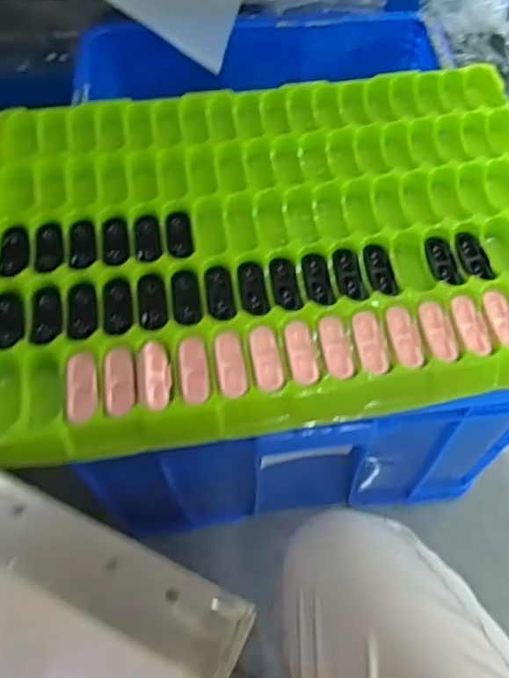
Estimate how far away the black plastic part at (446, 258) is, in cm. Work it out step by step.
Opposite edges: (432, 237), (451, 285)
Physical span ≈ 5.1 cm
Apparent span = √((451 − 432)² + (285 − 237)²) = 52 px
Focal length ≈ 600 px
Depth = focal length × physical span / apparent span = 600 × 5.1 / 52 = 58.8 cm
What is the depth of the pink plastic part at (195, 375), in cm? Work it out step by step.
Opposite edges: (190, 337), (196, 404)
Physical span ≈ 5.7 cm
Apparent span = √((196 − 190)² + (404 − 337)²) = 67 px
Depth = focal length × physical span / apparent span = 600 × 5.7 / 67 = 51.0 cm
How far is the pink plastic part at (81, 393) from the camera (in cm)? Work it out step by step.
Opposite edges: (81, 353), (81, 423)
Physical span ≈ 5.8 cm
Apparent span = 423 − 353 = 70 px
Depth = focal length × physical span / apparent span = 600 × 5.8 / 70 = 49.7 cm
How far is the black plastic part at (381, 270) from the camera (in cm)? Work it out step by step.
Opposite edges: (371, 244), (387, 295)
Physical span ≈ 5.2 cm
Apparent span = √((387 − 371)² + (295 − 244)²) = 53 px
Depth = focal length × physical span / apparent span = 600 × 5.2 / 53 = 58.9 cm
